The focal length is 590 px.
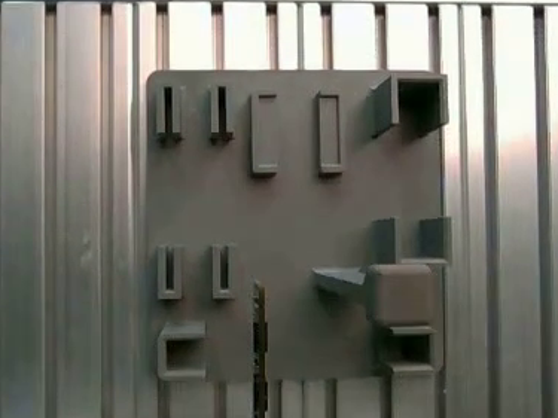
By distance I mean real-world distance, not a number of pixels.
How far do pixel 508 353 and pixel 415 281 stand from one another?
0.647ft

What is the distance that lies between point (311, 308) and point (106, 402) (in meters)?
0.158

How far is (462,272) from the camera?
43.8 cm

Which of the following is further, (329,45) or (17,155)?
(329,45)

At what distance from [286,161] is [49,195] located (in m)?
0.168

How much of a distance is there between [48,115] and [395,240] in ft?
0.831

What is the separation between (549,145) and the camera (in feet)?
1.491

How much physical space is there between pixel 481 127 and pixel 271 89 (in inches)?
6.16

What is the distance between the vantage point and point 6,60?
0.406 meters

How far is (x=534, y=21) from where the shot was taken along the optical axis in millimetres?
465

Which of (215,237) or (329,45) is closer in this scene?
(215,237)

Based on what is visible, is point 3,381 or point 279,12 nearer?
point 3,381

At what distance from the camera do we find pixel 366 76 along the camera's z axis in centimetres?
43.3

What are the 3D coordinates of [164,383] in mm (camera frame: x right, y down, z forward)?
(-81, 123, 407)

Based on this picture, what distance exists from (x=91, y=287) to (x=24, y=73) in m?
0.159

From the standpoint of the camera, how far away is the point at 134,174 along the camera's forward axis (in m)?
0.411

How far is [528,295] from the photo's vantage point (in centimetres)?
44.3

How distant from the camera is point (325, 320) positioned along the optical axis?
1.368 ft

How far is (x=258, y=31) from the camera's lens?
0.430 meters

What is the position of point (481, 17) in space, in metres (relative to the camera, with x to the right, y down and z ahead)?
(0.148, -0.141, 0.455)

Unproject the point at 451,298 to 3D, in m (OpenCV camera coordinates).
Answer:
(0.123, 0.065, 0.436)
